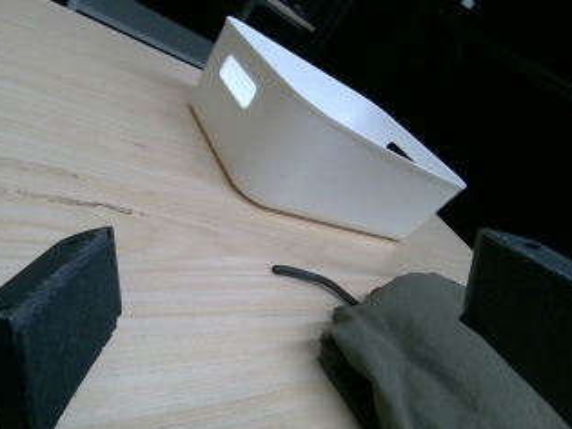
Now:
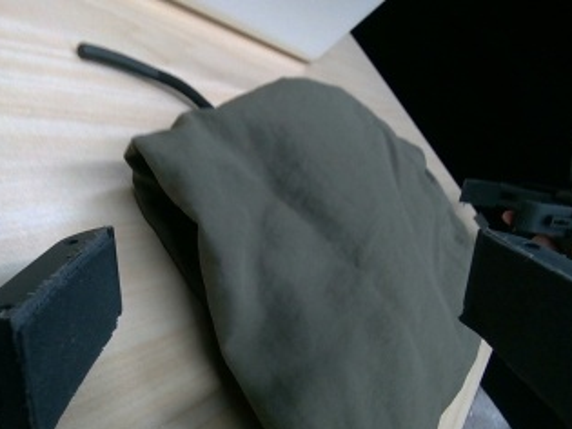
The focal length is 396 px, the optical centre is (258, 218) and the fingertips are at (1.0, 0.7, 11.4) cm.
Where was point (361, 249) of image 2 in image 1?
[476, 400]
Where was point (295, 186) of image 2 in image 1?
[422, 354]
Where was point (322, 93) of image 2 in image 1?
[426, 282]
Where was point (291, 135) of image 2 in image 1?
[414, 319]
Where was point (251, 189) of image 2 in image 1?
[395, 358]
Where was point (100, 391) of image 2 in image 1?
out of view
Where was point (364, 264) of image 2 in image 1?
[480, 411]
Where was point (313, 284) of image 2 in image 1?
[448, 424]
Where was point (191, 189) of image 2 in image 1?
[367, 361]
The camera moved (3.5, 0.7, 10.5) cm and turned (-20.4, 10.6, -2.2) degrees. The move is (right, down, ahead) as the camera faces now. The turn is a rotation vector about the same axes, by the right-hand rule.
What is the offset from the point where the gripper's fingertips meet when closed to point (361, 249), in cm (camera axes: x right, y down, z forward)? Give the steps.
Match in image 1: (476, 400)
Lens distortion: small, but the shift is too small to rely on once the turn is undone
Depth ≈ 15.3 cm
Right of the camera = (x - centre x) × depth / focal length = (361 - 258) × 15.3 / 396 = 4.0 cm
Down from the camera = (y - centre y) × depth / focal length = (249 - 218) × 15.3 / 396 = 1.2 cm
From the fingertips = (right, down, depth) - fingertips = (4.0, 1.2, 15.3) - (1.0, 0.7, 11.4) = (3.0, 0.5, 3.9) cm
Would the fingertips close on that exact spot? no
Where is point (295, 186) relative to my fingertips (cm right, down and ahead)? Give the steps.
Match in image 1: (422, 354)
Lens distortion: small, but the shift is too small to rely on once the turn is undone
Depth ≈ 15.2 cm
Right of the camera = (x - centre x) × depth / focal length = (295 - 258) × 15.2 / 396 = 1.4 cm
Down from the camera = (y - centre y) × depth / focal length = (186 - 218) × 15.2 / 396 = -1.2 cm
From the fingertips = (right, down, depth) - fingertips = (1.4, -1.2, 15.2) - (1.0, 0.7, 11.4) = (0.4, -1.9, 3.8) cm
Would the fingertips close on that exact spot? no
